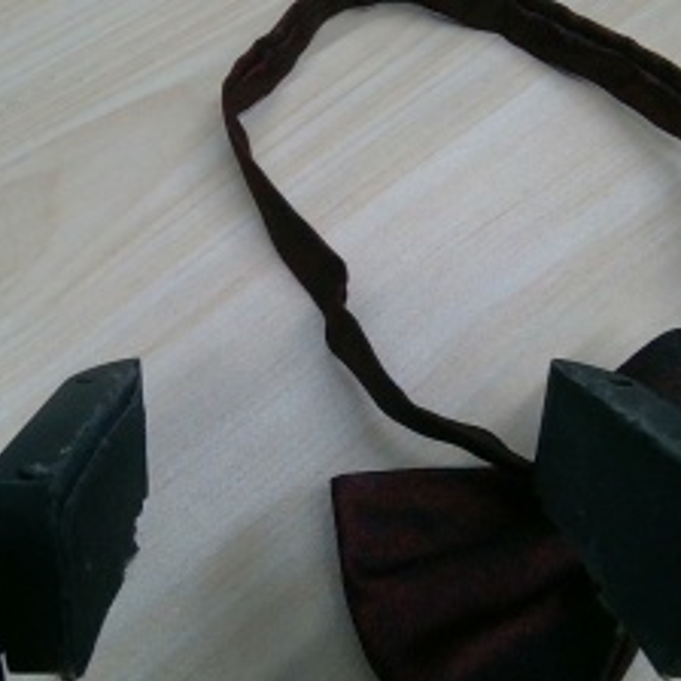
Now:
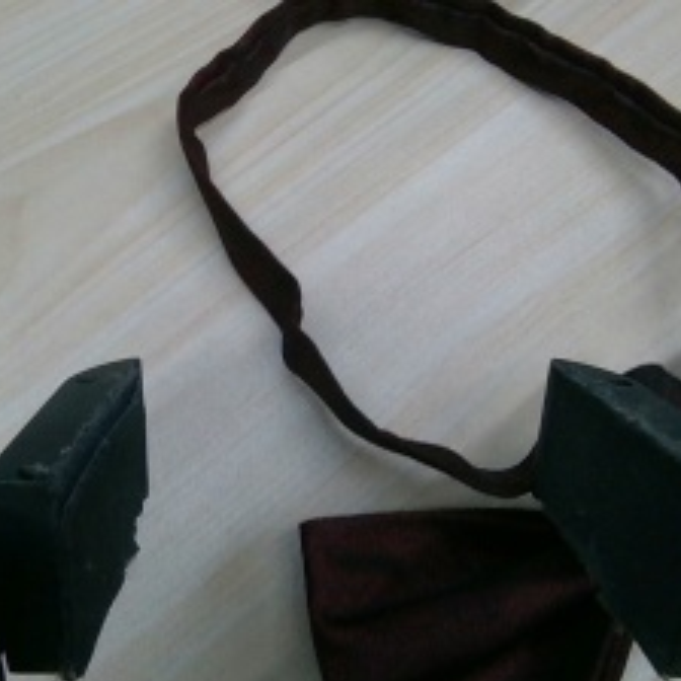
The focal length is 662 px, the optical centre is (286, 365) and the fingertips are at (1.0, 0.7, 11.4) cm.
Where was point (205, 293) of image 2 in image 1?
[237, 261]
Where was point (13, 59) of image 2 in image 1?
[47, 40]
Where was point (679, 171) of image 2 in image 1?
out of view
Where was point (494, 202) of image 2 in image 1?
[518, 177]
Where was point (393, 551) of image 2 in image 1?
[423, 506]
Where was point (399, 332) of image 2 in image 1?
[426, 300]
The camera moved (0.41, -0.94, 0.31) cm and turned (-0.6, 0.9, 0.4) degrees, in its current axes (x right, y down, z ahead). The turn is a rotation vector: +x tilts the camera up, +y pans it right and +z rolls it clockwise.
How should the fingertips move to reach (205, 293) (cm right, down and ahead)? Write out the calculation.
In image 1: (237, 261)
Lens distortion: small
Corrected for the turn = (237, 261) rotated by (0.6, -0.9, -0.4) degrees = (226, 254)
Shift in y = 254 − 293 = -39 px
Pixels from centre = 254 − 365 = -111 px
Depth = (focal length × move down − pixels from centre × move ahead) / shift = (662 × (-0.94) − (-111) × 0.31) / (-39) = (-622.28 − (-34.41)) / (-39) = -587.87 / (-39) = 15.1 cm
Right of the camera = (x − centre x) × depth / focal length = (205 − 286) × 15.1 / 662 = -1.8 cm
Down from the camera = (y − centre y) × depth / focal length = (293 − 365) × 15.1 / 662 = -1.6 cm
Offset = (right, down, depth) − fingertips = (-1.8, -1.6, 15.1) − (1.0, 0.7, 11.4) = (-2.8, -2.3, 3.7) cm
Between the fingers? no
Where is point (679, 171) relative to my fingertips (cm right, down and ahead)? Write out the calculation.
In image 1: out of view, so can't triangulate
Depth ≈ 16.0 cm
Right of the camera = (x − centre x) × depth / focal length = (679 − 286) × 16.0 / 662 = 9.5 cm
Down from the camera = (y − centre y) × depth / focal length = (171 − 365) × 16.0 / 662 = -4.7 cm
Offset = (right, down, depth) − fingertips = (9.5, -4.7, 16.0) − (1.0, 0.7, 11.4) = (8.5, -5.4, 4.6) cm
Between the fingers? no
